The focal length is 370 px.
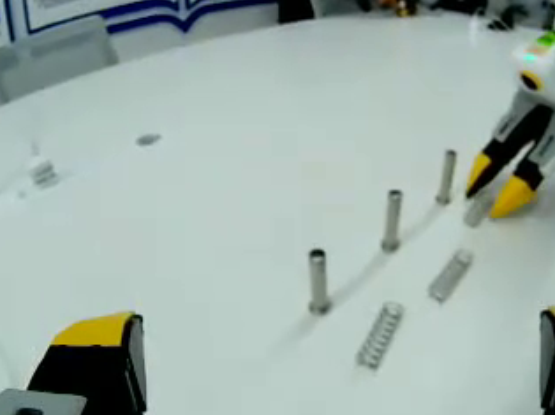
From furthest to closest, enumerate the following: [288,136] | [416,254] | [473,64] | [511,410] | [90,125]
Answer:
[473,64]
[90,125]
[288,136]
[416,254]
[511,410]

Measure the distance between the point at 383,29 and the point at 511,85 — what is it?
2.086ft

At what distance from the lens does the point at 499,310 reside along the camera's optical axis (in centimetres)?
24.7

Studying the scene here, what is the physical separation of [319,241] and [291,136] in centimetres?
22.0

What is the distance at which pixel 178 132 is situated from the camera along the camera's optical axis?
1.800ft

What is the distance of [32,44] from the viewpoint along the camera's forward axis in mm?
814

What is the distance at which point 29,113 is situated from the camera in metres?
0.707

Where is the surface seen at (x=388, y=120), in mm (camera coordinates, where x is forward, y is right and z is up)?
(533, 167, 130)

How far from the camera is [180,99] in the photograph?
2.208ft

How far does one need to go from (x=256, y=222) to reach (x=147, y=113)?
1.247 ft

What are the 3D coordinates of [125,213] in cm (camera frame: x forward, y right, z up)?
(39.2, -16.9, -1.2)

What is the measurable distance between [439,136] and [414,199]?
0.163 m

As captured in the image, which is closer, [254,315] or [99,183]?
[254,315]

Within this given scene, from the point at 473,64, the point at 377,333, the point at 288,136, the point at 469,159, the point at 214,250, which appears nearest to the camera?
the point at 377,333

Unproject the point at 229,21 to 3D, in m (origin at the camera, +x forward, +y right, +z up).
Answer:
(2.312, -0.360, 1.245)

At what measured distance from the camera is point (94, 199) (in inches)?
16.48

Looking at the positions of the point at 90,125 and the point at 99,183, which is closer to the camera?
the point at 99,183

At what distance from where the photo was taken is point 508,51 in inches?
34.19

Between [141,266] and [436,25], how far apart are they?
134.7 cm

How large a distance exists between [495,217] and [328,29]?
40.57 inches

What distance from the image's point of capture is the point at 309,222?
1.184 feet

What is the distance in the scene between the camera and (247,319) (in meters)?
0.277

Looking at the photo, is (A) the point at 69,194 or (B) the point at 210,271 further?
(A) the point at 69,194
